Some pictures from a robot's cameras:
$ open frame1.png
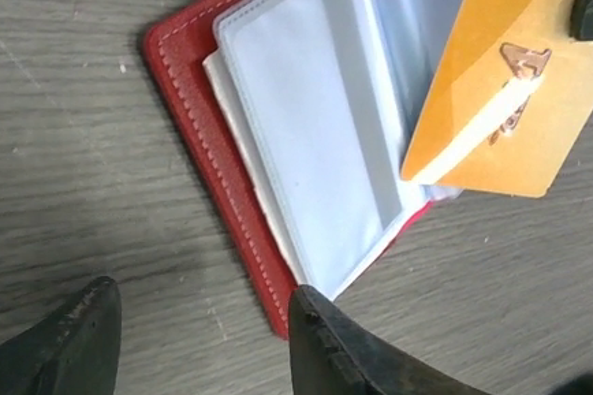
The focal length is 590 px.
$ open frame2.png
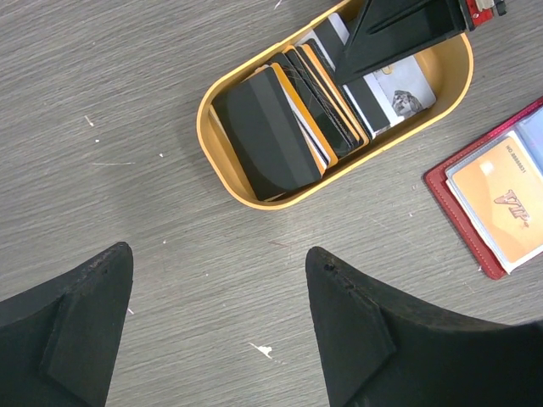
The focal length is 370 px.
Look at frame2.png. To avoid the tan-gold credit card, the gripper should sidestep left.
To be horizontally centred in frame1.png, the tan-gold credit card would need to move left.
